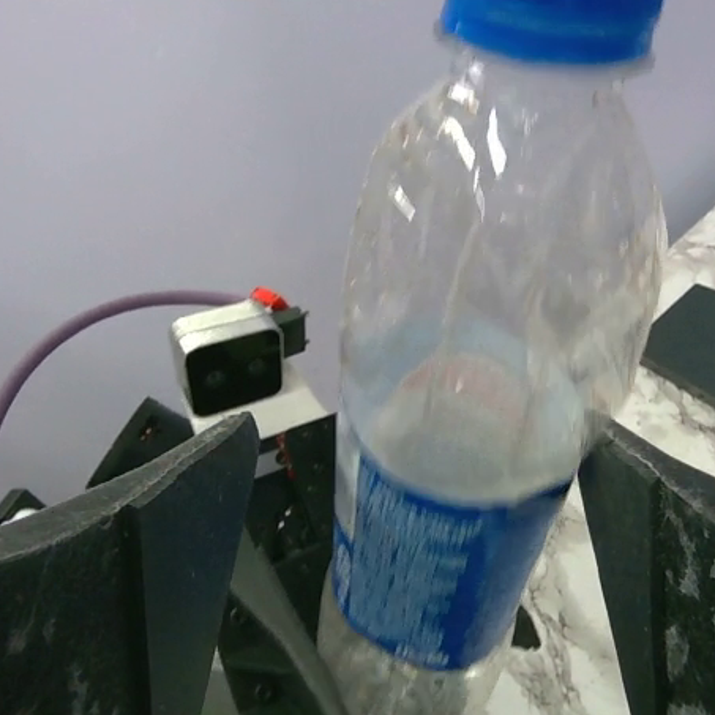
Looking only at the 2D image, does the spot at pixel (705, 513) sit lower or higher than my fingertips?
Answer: In the 2D image, the spot at pixel (705, 513) appears lower than the fingertips.
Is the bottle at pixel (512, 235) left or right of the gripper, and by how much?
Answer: The lateral shift required before the jaws line up with the bottle at pixel (512, 235) is 1.8 centimetres right.
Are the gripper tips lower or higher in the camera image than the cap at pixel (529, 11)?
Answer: In the camera image, the gripper tips appear lower than the cap at pixel (529, 11).
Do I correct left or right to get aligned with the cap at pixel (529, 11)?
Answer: The side of the gripper that the cap at pixel (529, 11) is on is the right.
